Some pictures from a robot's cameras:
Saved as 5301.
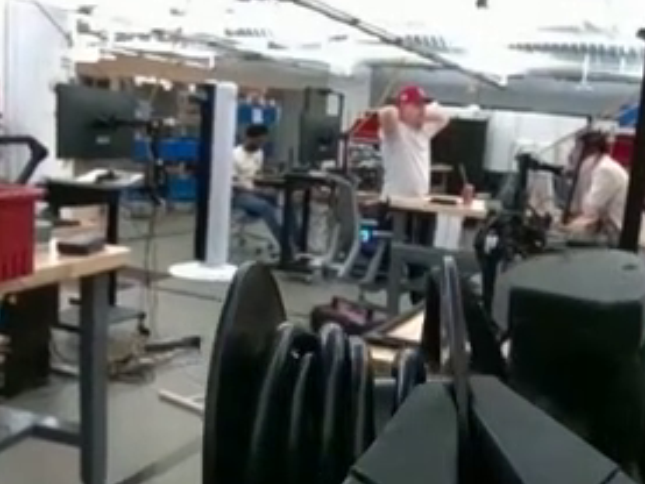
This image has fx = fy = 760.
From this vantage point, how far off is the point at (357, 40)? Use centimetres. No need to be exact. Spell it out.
five hundred eighty-two centimetres

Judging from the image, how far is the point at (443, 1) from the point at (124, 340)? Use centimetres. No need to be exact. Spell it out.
three hundred thirty-three centimetres

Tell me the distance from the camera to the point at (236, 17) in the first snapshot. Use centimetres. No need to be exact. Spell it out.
five hundred seventy-five centimetres

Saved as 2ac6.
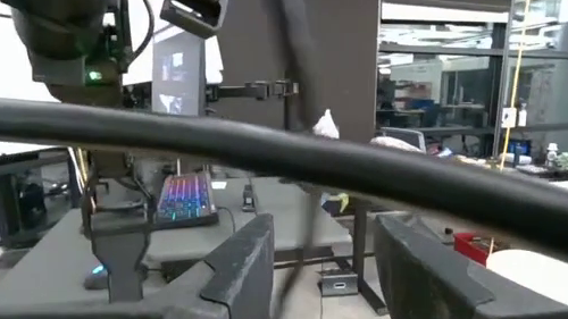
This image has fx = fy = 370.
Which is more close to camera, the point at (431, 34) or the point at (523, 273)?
the point at (523, 273)

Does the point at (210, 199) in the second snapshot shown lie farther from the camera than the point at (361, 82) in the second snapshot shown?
no

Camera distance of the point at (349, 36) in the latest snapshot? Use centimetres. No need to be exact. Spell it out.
three hundred thirty-eight centimetres

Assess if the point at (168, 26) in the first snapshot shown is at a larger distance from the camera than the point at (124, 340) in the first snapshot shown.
yes

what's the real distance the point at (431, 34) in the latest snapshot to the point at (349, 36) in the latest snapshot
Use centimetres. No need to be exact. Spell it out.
eighty-eight centimetres

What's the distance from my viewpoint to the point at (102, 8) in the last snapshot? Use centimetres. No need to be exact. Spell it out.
twenty-six centimetres

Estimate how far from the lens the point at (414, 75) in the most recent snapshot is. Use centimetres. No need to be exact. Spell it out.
three hundred sixty-seven centimetres

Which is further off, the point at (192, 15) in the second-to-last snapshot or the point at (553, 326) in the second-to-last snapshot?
the point at (192, 15) in the second-to-last snapshot

